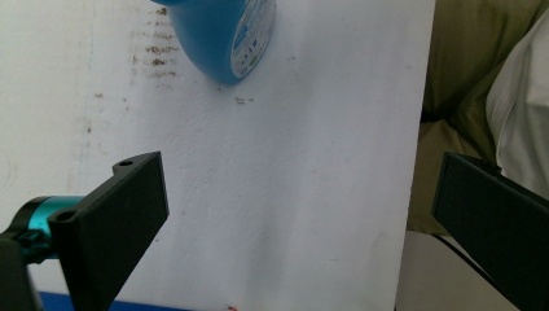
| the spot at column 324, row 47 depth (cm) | 25 |
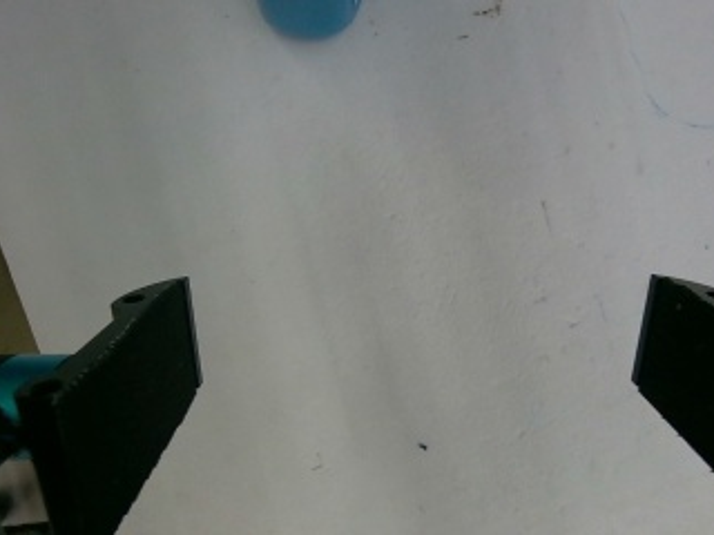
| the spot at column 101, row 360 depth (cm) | 7 |
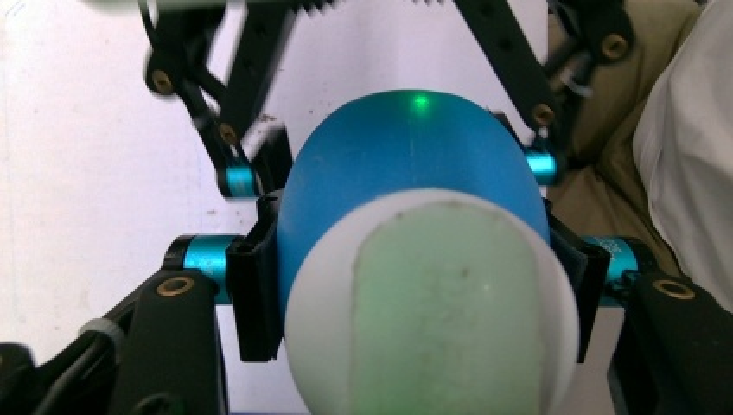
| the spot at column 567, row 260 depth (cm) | 8 |
